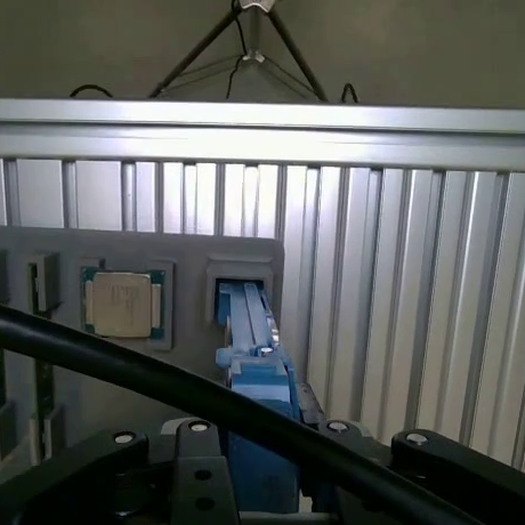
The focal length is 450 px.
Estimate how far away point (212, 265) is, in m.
0.279
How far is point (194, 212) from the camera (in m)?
0.295
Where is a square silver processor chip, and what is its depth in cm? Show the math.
Location: (116, 296)
Opposite edges: (86, 304), (151, 304)
Apparent size = 151 - 86 = 65 px
Physical size ~ 4.2 cm
Depth = focal length * physical size / apparent size = 450 * 4.2 / 65 = 29.1 cm
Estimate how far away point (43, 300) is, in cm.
28.7
